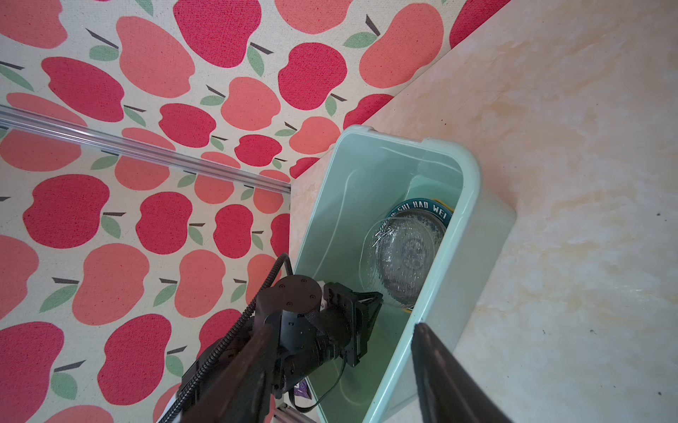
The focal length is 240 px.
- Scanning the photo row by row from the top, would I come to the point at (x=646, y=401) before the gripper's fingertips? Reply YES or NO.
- NO.
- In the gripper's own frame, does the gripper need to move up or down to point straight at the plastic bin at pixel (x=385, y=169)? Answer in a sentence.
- It's down.
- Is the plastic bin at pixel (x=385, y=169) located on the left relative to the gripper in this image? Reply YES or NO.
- NO
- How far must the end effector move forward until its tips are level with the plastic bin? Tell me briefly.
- 36.9 cm from the fingertips.
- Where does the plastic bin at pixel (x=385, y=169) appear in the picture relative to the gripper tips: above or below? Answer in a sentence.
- The plastic bin at pixel (x=385, y=169) appears above the gripper tips in the picture.
